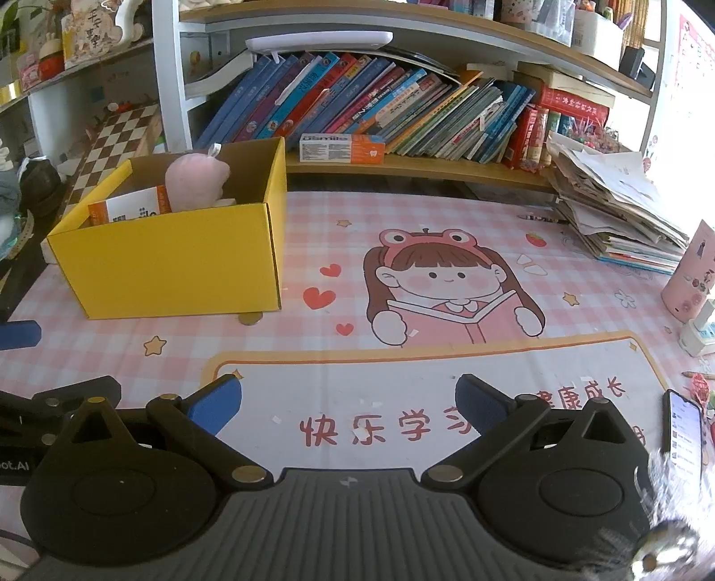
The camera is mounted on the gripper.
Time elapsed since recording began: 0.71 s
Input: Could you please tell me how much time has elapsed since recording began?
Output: 0.71 s have elapsed since recording began.
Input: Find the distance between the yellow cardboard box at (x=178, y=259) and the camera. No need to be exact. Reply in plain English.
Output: Estimated at 27 centimeters.
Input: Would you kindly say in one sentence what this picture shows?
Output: It shows a black gripper over a desk with a pink cartoon mat, a yellow box of items and a shelf full of books.
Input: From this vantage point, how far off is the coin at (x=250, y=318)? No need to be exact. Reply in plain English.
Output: That's 32 centimeters.
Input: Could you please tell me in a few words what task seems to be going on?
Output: Possibly putting items into a box.
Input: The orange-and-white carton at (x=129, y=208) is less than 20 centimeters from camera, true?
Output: Nope.
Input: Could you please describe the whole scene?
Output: A black gripper with blue pads reaches over a desk covered by a pink checked mat with a cartoon girl reading a book. A yellow box holding a pink plush toy and an orange-and-white carton stands on the left, and a shelf of leaning books runs along the back. A stack of papers and a phone are on the right.
